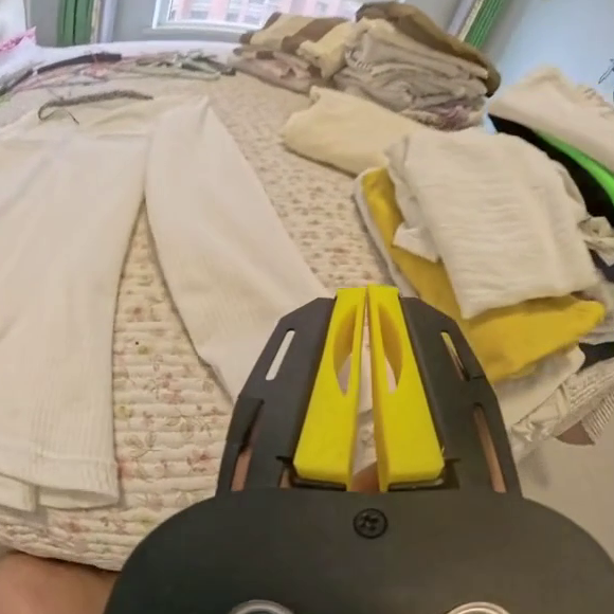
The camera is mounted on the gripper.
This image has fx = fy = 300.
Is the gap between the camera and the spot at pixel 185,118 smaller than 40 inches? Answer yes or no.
yes

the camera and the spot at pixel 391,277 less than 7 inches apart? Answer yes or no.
no

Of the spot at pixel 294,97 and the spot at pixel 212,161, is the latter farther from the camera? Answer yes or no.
no

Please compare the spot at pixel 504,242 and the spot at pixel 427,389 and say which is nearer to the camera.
the spot at pixel 427,389

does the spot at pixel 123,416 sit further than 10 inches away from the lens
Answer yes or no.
no

